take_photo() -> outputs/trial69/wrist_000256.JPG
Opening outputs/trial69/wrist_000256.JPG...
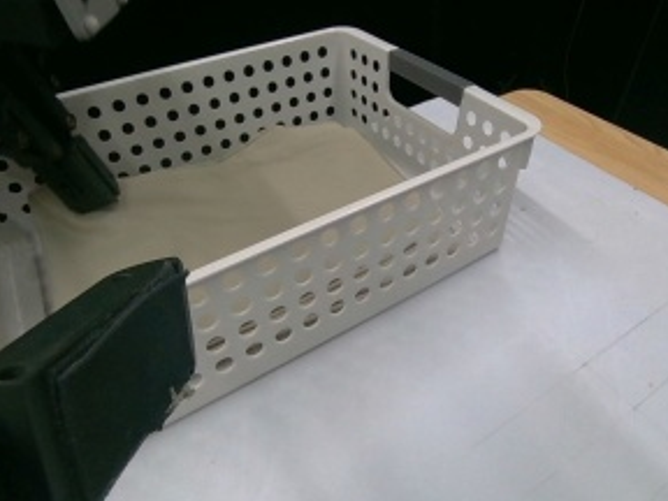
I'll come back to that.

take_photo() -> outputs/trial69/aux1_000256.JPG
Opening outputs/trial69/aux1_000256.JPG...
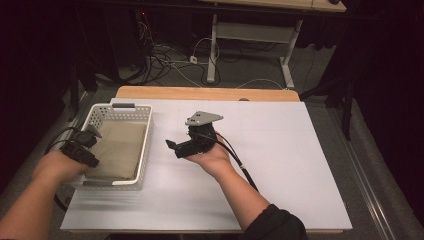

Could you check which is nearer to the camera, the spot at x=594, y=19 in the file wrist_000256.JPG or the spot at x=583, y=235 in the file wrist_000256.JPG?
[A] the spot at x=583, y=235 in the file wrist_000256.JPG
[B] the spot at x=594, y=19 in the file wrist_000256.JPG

A

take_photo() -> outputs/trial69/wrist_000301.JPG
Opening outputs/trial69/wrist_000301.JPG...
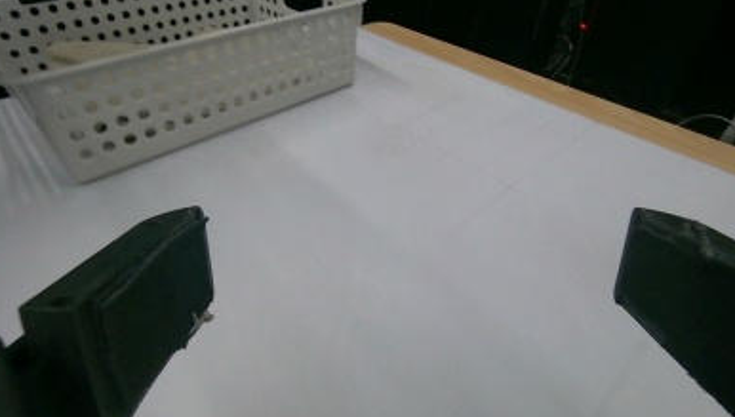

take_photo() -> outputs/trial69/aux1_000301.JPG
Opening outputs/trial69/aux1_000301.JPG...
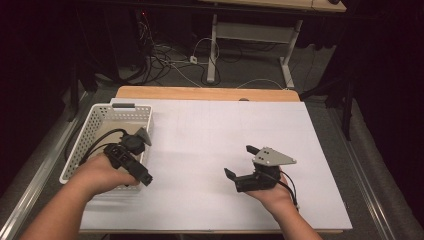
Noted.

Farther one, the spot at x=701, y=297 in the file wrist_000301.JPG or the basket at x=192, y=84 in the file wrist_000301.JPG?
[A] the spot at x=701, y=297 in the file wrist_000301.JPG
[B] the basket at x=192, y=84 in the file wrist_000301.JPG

B

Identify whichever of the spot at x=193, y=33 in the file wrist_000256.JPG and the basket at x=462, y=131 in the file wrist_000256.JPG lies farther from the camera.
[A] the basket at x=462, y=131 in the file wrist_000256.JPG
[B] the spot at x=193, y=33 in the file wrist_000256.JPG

B

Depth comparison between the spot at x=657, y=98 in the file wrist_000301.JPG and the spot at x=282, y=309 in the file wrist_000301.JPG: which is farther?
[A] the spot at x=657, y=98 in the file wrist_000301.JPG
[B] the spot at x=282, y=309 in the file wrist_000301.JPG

A

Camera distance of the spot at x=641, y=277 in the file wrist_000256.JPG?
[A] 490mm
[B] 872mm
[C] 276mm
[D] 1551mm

C

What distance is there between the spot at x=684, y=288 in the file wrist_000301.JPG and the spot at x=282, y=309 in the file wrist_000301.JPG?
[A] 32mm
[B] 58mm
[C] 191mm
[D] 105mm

C

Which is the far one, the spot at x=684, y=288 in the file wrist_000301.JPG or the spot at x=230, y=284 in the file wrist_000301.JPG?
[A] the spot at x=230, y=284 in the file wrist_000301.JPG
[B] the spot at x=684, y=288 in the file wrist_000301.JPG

A

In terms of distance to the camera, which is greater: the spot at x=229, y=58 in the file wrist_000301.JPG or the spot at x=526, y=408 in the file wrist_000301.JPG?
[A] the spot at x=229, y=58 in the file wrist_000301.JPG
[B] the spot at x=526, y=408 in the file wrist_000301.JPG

A

